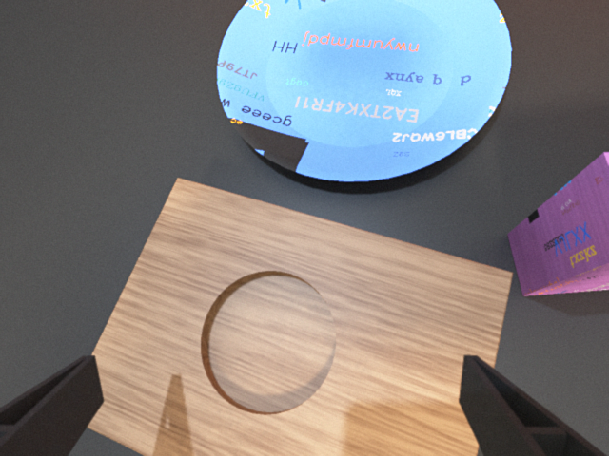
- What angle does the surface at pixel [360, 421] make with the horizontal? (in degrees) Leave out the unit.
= 0
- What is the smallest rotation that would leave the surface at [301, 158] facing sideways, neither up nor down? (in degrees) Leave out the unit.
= 63
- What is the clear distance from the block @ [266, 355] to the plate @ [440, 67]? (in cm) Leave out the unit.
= 2.6
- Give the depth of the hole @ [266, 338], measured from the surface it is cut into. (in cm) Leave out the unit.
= 0.7
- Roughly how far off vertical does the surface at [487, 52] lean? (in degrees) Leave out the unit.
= 63
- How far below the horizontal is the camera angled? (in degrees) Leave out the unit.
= 69
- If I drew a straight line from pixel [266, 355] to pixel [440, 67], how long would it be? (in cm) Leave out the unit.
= 17.3
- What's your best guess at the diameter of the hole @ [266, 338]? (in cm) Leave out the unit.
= 5.0
